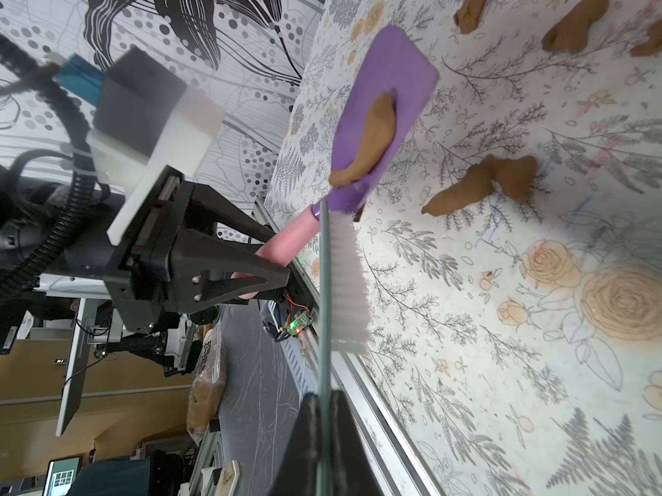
[request] Give me the depth of point (x=149, y=62). (in centimeters) Digits only.
[reply] 12.6
[request] which one is more distant point (x=444, y=289) or point (x=303, y=194)
[reply] point (x=303, y=194)
[request] Camera-to-point (x=580, y=292) range? (in centimeters) Digits only.
[reply] 17.2
[request] What's the range from the camera to point (x=212, y=330)? (in centimeters) Digits only.
[reply] 79.8
[request] Between point (x=632, y=317) and point (x=149, y=62), how far is it? (in centimeters) Digits only.
[reply] 27.2
[request] In terms of distance from the camera, does point (x=569, y=133) exceed point (x=632, y=317)? Yes or no?
[reply] yes
[request] I'd like to know the distance between point (x=212, y=330) and point (x=444, y=289). (in centimeters) Digits only.
[reply] 73.4
